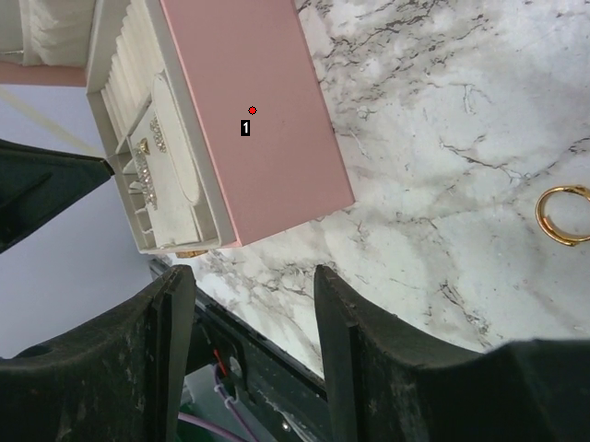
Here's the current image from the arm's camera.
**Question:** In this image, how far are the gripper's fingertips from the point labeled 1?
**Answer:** 9.5 centimeters

